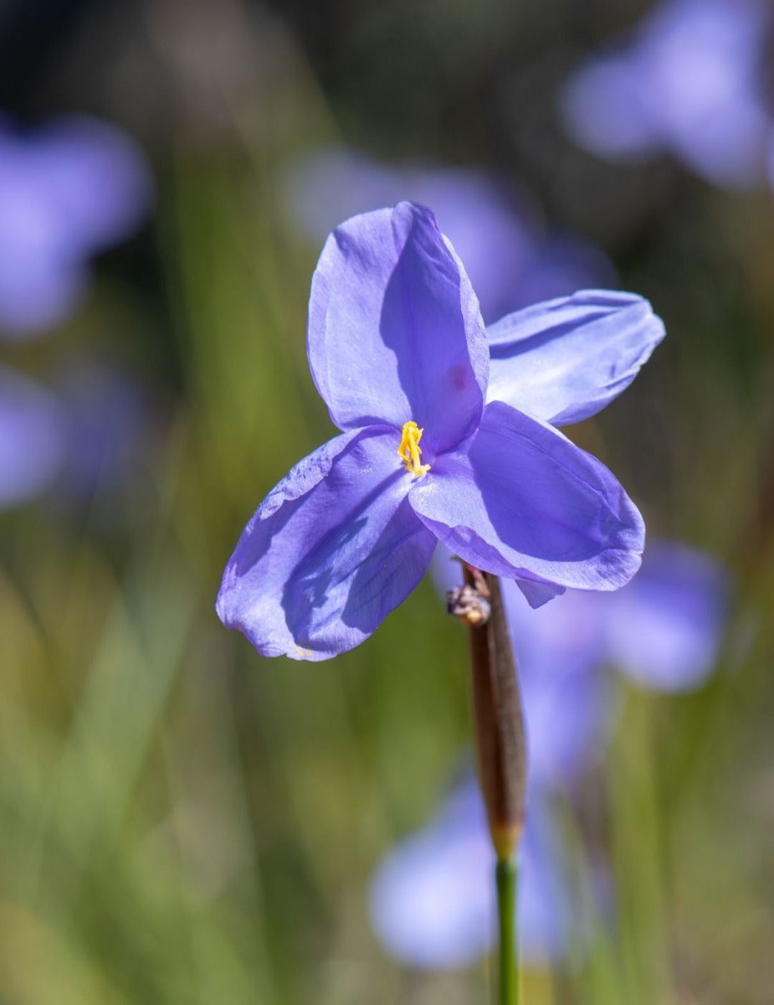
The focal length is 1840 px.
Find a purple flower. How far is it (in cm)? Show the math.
Position in the image: (433, 444)
Opposite edges: (265, 653), (586, 291)
Span in the image = sqrt((586 - 265)^2 + (653 - 291)^2) = 484 px
Physical span: about 5.1 cm
Distance = focal length * physical span / span in the image = 1840 * 5.1 / 484 = 19.4 cm
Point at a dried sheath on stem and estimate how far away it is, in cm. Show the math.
Position in the image: (494, 708)
Opposite edges: (476, 569), (510, 856)
Span in the image = sqrt((510 - 476)^2 + (856 - 569)^2) = 289 px
Physical span: about 3.1 cm
Distance = focal length * physical span / span in the image = 1840 * 3.1 / 289 = 19.7 cm
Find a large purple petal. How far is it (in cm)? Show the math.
Position in the image: (397, 328)
Opposite edges: (366, 214), (432, 451)
Span in the image = sqrt((432 - 366)^2 + (451 - 214)^2) = 246 px
Physical span: about 2.6 cm
Distance = focal length * physical span / span in the image = 1840 * 2.6 / 246 = 19.4 cm
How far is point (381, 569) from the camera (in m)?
0.19
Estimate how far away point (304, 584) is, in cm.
19.2
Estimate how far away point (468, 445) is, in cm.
19.8
